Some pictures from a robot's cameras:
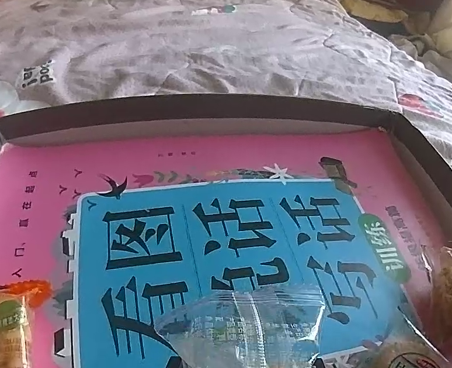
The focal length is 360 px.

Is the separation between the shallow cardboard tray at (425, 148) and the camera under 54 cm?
yes
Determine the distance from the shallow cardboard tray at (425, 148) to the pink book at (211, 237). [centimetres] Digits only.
17.9
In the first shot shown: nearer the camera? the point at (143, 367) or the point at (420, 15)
point at (143, 367)
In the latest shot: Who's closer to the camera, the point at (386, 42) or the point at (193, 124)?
point at (193, 124)
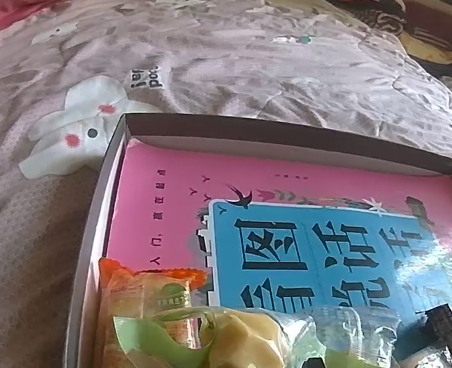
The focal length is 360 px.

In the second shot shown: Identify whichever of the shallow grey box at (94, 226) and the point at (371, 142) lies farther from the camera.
point at (371, 142)
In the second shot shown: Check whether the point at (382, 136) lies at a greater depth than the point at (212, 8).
no
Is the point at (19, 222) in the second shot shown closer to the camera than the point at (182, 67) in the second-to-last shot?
yes
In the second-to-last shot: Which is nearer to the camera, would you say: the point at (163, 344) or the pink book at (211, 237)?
point at (163, 344)
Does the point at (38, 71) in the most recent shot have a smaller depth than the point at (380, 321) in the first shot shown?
no
